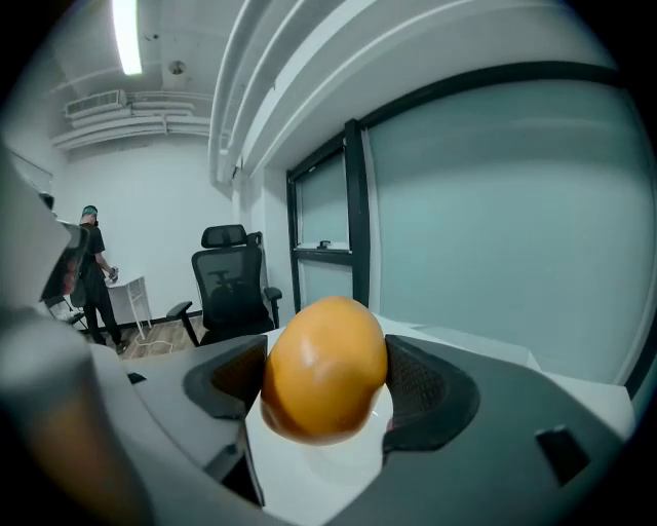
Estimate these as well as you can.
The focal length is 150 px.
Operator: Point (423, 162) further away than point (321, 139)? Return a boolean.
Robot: false
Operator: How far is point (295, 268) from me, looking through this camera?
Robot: ~1.75 m
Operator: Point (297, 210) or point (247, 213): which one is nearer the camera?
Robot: point (297, 210)
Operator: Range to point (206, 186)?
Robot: ~1.92 m
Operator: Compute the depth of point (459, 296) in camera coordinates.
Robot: ~0.61 m
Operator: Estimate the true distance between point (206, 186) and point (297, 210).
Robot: ~1.66 m
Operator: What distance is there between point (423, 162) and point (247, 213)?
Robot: ~2.13 m
